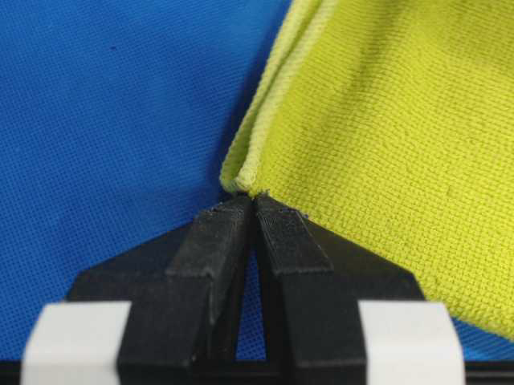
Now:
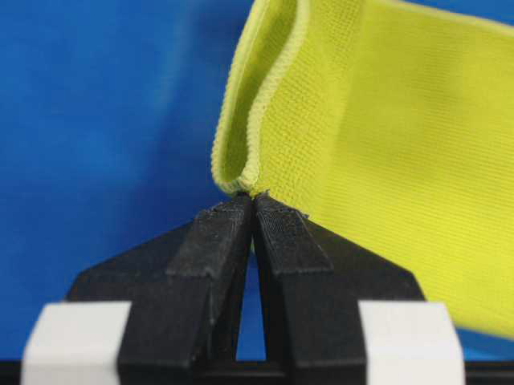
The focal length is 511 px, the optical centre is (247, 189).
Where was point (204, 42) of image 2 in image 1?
out of view
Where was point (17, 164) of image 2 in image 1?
[72, 85]
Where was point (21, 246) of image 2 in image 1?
[71, 196]
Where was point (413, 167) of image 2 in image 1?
out of view
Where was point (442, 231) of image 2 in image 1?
out of view
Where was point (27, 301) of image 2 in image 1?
[75, 273]
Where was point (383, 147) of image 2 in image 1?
out of view
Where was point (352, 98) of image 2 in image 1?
out of view
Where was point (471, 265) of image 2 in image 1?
out of view
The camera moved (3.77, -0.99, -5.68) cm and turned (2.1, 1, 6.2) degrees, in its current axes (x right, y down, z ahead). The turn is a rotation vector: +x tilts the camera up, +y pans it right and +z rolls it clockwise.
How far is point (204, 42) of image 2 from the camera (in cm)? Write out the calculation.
Same point in image 1: out of view, so can't triangulate
Depth ≈ 23.4 cm
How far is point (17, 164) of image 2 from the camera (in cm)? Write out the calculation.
Same point in image 1: (72, 85)
Lens distortion: small
With the camera's turn undone = (72, 85) rotated by (-2.1, -1, -6.2) degrees = (54, 124)
Parallax in y = 124 - 164 = -40 px
Pixels from centre = 124 - 189 = -65 px
Depth = (focal length × move down - pixels from centre × move ahead) / parallax = (511 × (-0.99) - (-65) × (-5.68)) / (-40) = (-505.89 - 369.2) / (-40) = -875.09 / (-40) = 21.9 cm
